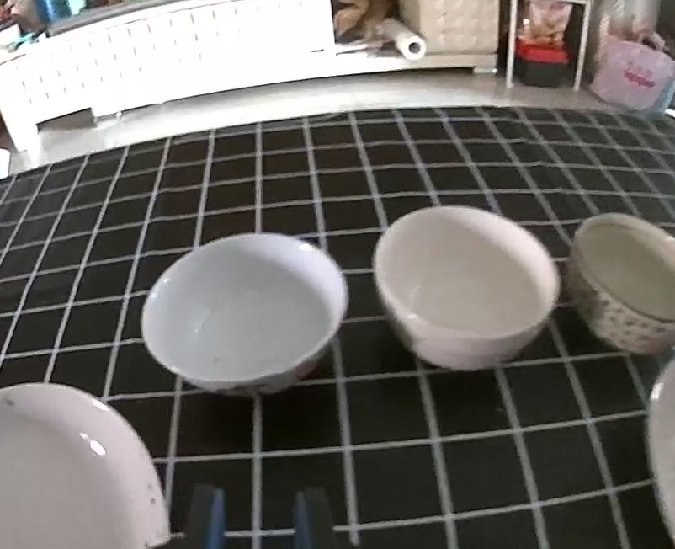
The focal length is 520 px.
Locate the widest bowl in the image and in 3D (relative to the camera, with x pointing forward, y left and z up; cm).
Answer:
[245,314], at (26.8, 4.8, -2.1)

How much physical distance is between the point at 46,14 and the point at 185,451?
4.502 feet

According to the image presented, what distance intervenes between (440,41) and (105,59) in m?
0.94

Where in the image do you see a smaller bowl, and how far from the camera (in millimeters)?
[639,283], 263 millimeters

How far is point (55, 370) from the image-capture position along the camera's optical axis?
0.869ft

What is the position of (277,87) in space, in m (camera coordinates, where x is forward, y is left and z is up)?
(1.434, 0.157, 0.548)

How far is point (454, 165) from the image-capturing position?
1.332 ft

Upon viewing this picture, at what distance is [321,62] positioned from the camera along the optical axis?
4.563 ft

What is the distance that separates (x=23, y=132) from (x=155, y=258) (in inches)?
52.35

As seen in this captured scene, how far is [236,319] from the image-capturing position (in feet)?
0.87

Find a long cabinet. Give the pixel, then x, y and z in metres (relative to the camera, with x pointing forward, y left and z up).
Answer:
(188, 43), at (1.268, 0.371, 0.644)

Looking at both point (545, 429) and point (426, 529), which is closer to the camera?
point (426, 529)

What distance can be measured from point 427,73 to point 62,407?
1512 mm

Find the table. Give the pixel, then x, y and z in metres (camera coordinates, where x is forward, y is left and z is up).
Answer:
[424,489], at (0.214, -0.041, -0.093)

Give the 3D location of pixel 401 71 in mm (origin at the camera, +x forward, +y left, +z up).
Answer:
(1507, -210, 631)

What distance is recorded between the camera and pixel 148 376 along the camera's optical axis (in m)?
0.26

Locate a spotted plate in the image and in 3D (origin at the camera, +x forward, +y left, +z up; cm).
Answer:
(29,506), at (19.1, 14.3, -10.4)

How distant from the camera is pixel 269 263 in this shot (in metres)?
0.27

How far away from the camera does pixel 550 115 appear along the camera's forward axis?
484mm

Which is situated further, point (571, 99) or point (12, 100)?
point (571, 99)

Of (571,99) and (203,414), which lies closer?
(203,414)

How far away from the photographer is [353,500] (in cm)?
21.1
